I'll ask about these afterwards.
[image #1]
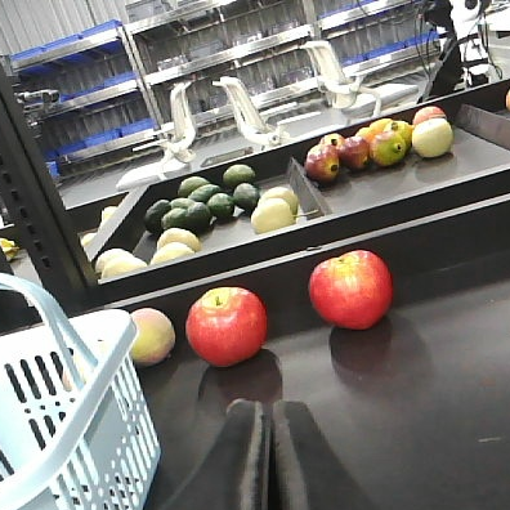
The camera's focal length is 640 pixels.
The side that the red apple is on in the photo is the right.
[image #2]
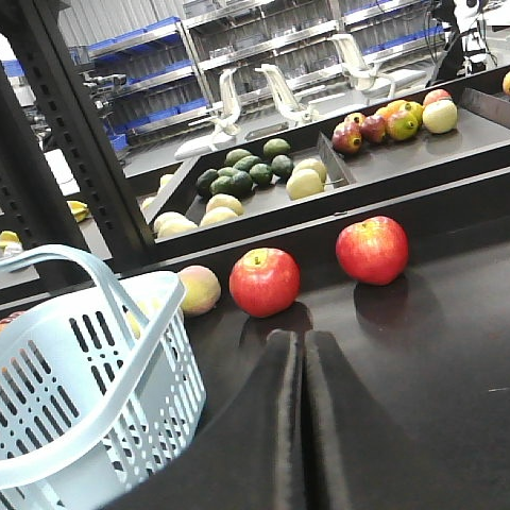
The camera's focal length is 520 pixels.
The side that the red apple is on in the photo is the right.
